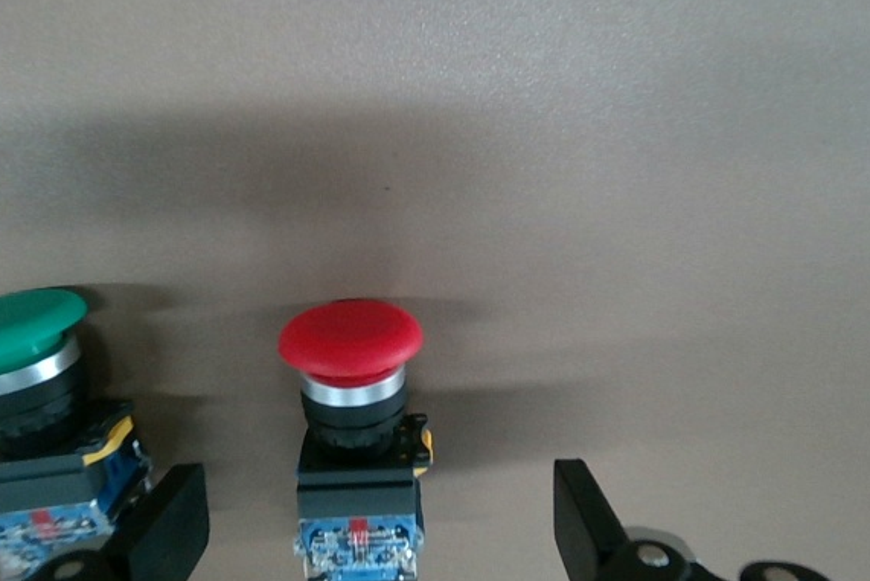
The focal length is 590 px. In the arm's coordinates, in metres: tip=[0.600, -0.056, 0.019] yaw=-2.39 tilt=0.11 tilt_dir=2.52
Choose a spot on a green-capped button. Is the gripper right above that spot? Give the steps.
Green-capped button: at (0, 334)
Spot straight below the gripper: (380, 469)
Gap right in the image ~ -0.098 m
Gap up in the image ~ 0.042 m
Image right, in the arm's axes = (cos(yaw), sin(yaw)) = (cos(-2.39), sin(-2.39)) = (-0.731, -0.683)
Image up, in the arm's axes = (-sin(yaw), cos(yaw)) = (0.683, -0.731)
Move = gap right * image right + gap up * image up = -0.098 * (-0.731, -0.683) + 0.042 * (0.683, -0.731) = (0.100, 0.036) m
Target = tip + move = (0.600, -0.056) + (0.100, 0.036) = (0.700, -0.020) m
Distance to move = sqrt(0.100**2 + 0.036**2) = 0.106 m
Lined up (within 0.02 m)? 0.106 >= 0.02, so no
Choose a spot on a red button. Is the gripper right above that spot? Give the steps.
Red button: at (346, 342)
Spot straight below the gripper: (380, 469)
Gap right in the image ~ -0.008 m
Gap up in the image ~ 0.037 m
Image right, in the arm's axes = (cos(yaw), sin(yaw)) = (cos(-2.39), sin(-2.39)) = (-0.731, -0.683)
Image up, in the arm's axes = (-sin(yaw), cos(yaw)) = (0.683, -0.731)
Move = gap right * image right + gap up * image up = -0.008 * (-0.731, -0.683) + 0.037 * (0.683, -0.731) = (0.031, -0.022) m
Target = tip + move = (0.600, -0.056) + (0.031, -0.022) = (0.631, -0.078) m
Distance to move = sqrt(0.031**2 + (-0.022)**2) = 0.038 m
Lined up (within 0.02 m)? 0.038 >= 0.02, so no
